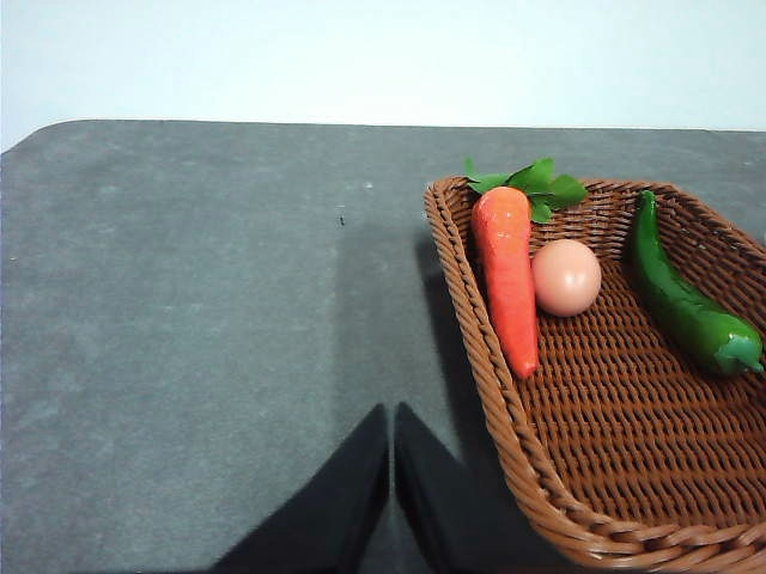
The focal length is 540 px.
Input: Tell me the distance from the viewpoint to the pale pink egg at column 566, row 275. No need to be exact.
Output: 326 mm
Input: The pale pink egg at column 566, row 275 — how wide is it in reality? No need to be exact.
Output: 41 mm
Input: Compute the depth of the long green pepper at column 689, row 307 in camera coordinates. No need to be exact.
Output: 312 mm
Input: Estimate the true distance between the red-orange carrot at column 508, row 270 and the pale pink egg at column 566, row 275. No need to be exact.
Output: 35 mm
